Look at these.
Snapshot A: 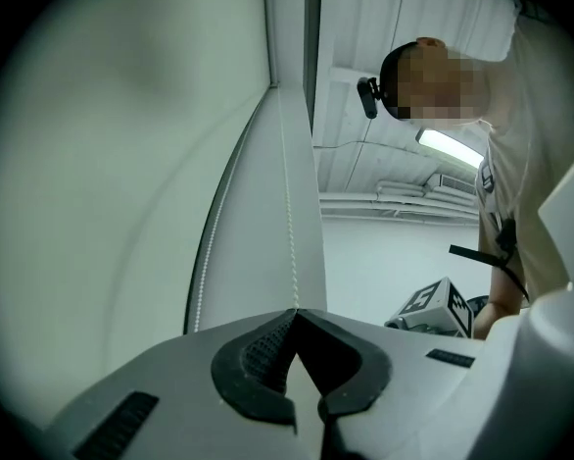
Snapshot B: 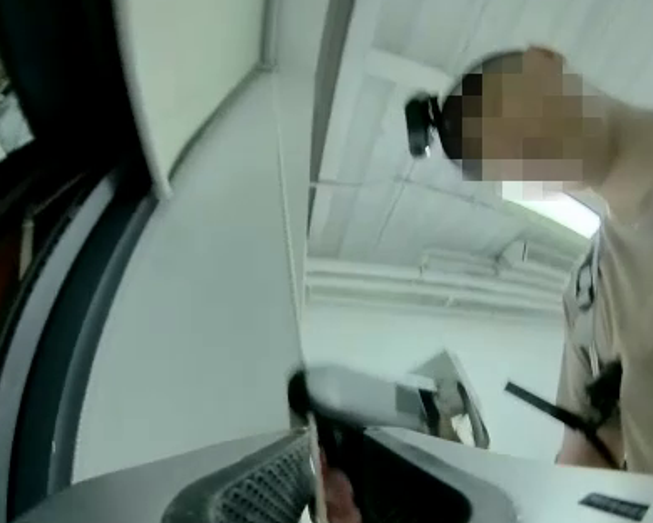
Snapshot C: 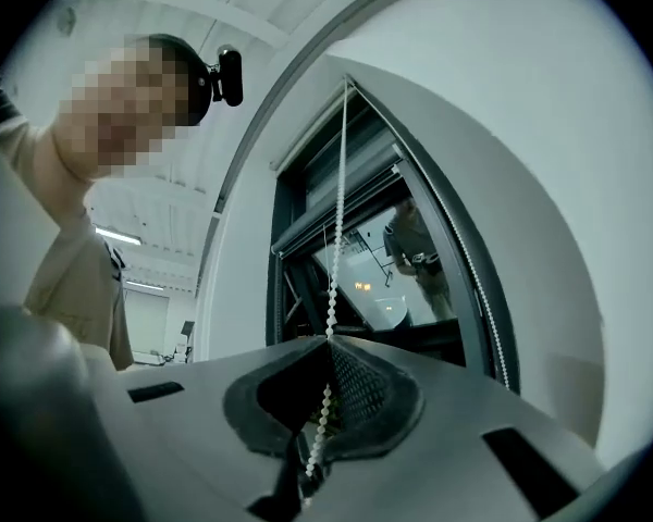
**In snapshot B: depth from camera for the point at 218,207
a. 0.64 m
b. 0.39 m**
b.

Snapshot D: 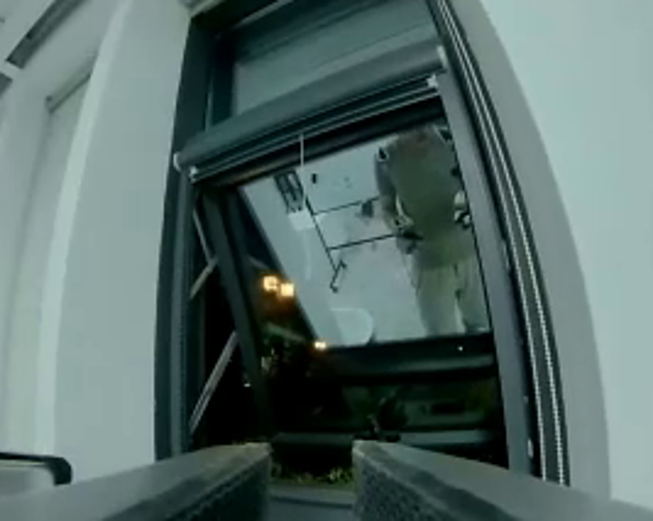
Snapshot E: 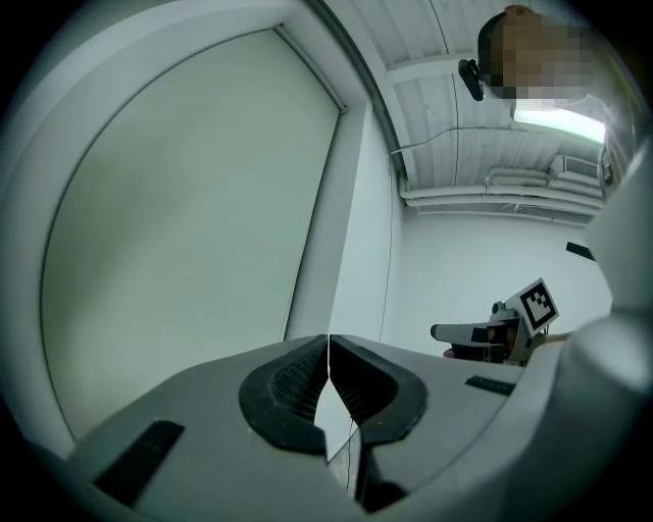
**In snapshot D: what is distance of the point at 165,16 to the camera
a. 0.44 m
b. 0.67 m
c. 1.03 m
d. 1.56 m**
c.

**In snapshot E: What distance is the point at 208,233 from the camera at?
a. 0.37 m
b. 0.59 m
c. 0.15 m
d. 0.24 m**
a.

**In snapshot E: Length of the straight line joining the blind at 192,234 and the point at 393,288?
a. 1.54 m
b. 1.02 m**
a.

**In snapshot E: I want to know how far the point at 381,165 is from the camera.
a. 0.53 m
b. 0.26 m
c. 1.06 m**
c.

